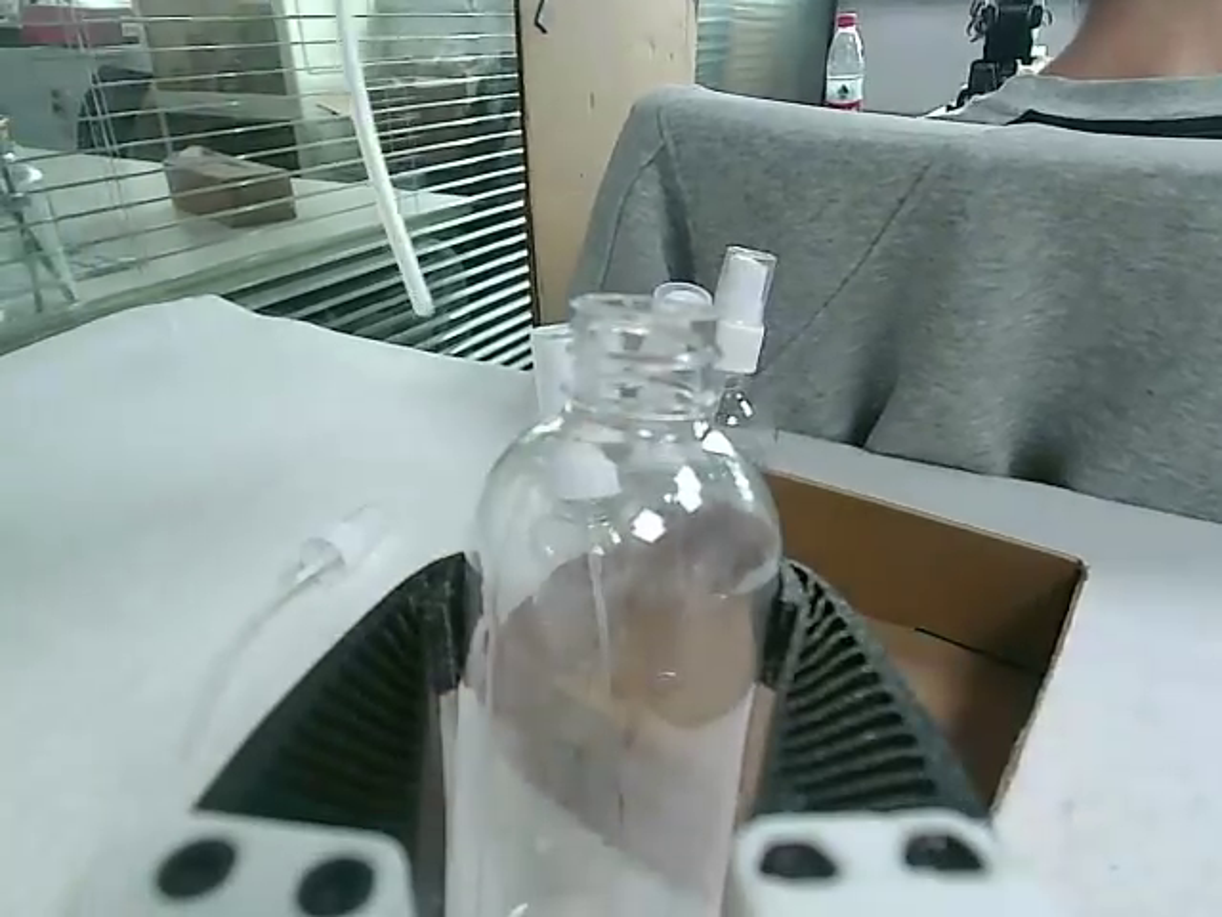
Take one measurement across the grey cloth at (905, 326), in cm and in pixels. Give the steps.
Physical size ≈ 17.6 cm
Endpoints: (892, 454), (927, 121)
Size in the image = √((927 - 892)² + (454 - 121)²) = 335 px
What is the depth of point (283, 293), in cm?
95.0
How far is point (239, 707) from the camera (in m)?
0.310
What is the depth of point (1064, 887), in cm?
24.4
